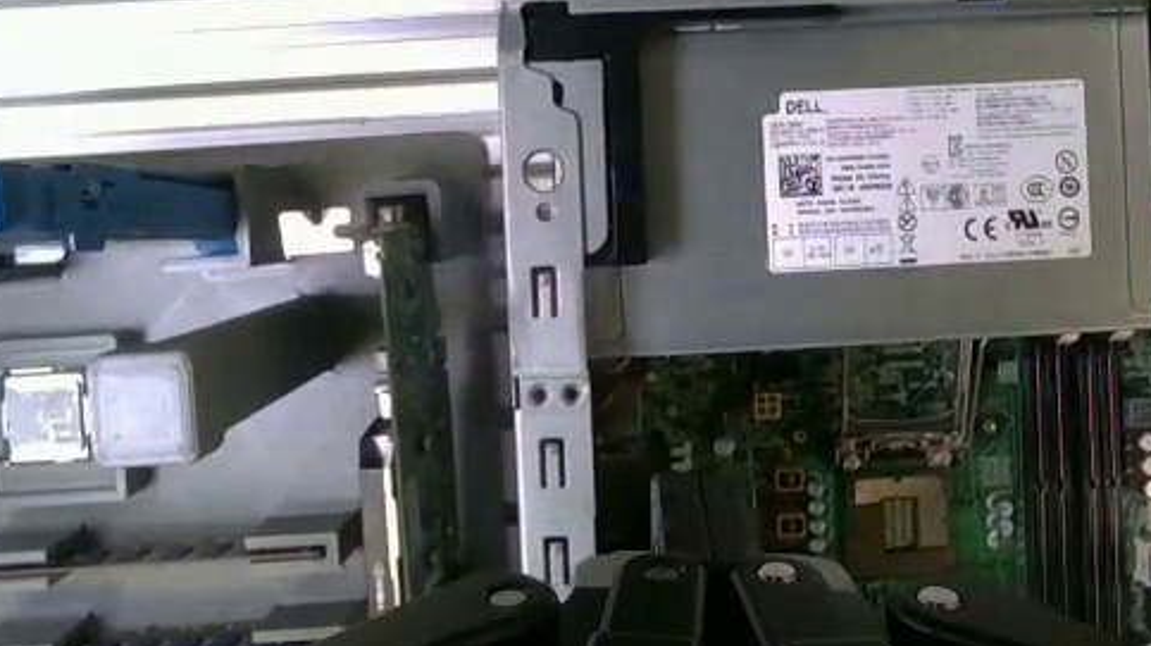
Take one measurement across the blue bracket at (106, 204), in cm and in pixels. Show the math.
Real size ≈ 2.1 cm
Edge pixels: (106, 242), (107, 166)
Apparent size = √((107 - 106)² + (242 - 166)²) = 76 px
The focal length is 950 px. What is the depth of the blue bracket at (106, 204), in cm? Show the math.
Distance from the camera = focal length · real size / apparent size = 950 · 2.1 / 76 = 26.2 cm
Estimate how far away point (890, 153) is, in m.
0.22
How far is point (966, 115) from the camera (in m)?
0.22
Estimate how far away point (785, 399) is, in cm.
36.4
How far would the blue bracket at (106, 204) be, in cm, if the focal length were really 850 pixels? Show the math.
Distance from the camera = focal length · real size / apparent size = 850 · 2.1 / 76 = 23.5 cm
